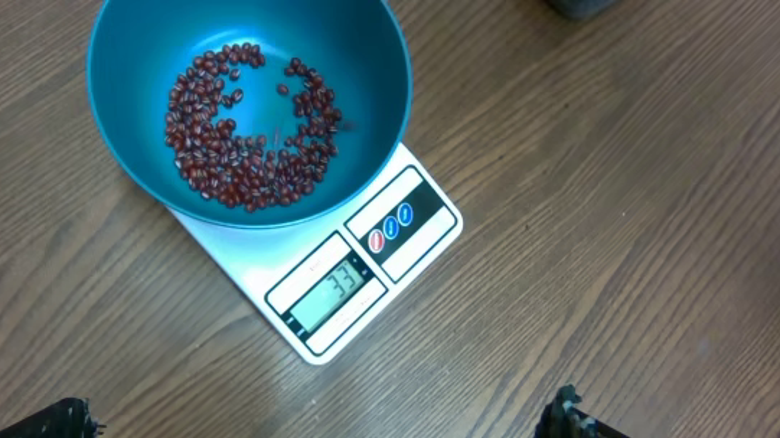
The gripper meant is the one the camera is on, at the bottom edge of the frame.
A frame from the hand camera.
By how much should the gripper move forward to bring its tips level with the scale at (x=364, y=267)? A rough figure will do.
Still 21 centimetres.
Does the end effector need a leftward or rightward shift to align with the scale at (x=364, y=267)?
Right, judging by the image.
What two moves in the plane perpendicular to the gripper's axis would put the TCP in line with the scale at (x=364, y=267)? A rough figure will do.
It's 3 centimetres to the right and 7 centimetres down in the gripper's frame.
